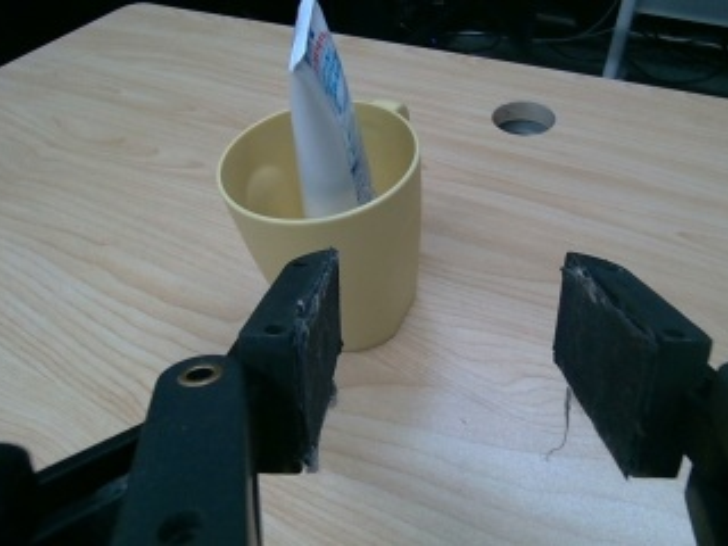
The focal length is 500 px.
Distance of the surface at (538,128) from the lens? 0.396 m
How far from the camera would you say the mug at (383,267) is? 0.215 m
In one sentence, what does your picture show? It shows my open black gripper in front of a yellow mug holding a white tube on a wood-grain table.
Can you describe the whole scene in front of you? A yellow mug with a white tube standing in it sits on a light wood-grain table, which has a round hole in its top. My two black gripper jaws are open in the foreground, and the area beyond the table is dark with some cables visible.
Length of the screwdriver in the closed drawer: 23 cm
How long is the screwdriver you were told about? The screwdriver is 23 cm long.
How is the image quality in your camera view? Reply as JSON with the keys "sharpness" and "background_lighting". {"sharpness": "slightly soft", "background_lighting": "dark"}
